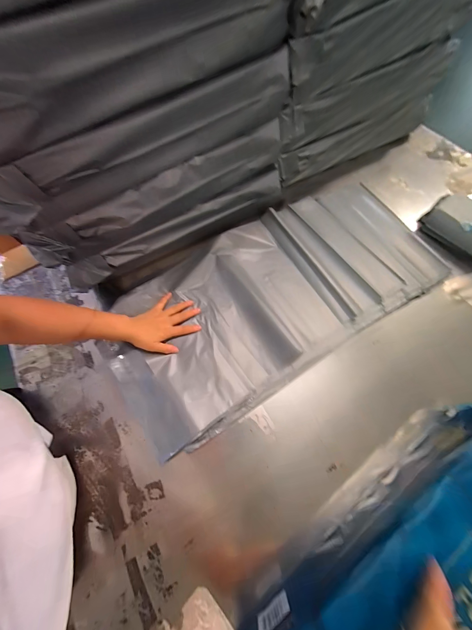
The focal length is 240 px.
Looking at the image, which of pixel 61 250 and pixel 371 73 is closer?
pixel 61 250

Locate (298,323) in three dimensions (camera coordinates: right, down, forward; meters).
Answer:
(0.145, 0.019, 0.549)

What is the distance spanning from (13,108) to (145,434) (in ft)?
1.71

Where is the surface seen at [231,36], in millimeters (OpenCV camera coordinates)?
(-7, -421, 357)

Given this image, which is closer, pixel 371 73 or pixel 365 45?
pixel 365 45

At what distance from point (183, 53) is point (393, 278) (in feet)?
1.90

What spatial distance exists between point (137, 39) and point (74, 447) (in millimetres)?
660

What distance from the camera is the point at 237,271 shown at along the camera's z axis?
22.88 inches

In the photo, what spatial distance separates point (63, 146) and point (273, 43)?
382mm

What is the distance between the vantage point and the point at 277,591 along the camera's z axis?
1.194 feet

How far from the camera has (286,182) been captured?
0.71 metres

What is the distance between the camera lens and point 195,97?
0.38 metres

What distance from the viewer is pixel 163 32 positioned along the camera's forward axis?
1.000ft

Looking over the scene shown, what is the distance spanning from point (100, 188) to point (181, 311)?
0.27 metres

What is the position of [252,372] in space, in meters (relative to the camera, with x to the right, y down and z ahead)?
(0.035, 0.120, 0.491)

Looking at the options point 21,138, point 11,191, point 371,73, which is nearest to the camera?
point 21,138

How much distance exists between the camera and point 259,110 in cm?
45.9

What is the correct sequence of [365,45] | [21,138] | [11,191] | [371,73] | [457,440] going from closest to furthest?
[21,138] → [11,191] → [457,440] → [365,45] → [371,73]

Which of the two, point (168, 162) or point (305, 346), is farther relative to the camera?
point (305, 346)

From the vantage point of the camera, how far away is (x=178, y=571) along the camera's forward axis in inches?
19.56

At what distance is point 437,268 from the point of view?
22.27 inches

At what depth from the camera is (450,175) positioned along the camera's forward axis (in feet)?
2.35

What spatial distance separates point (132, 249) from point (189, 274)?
0.14 metres
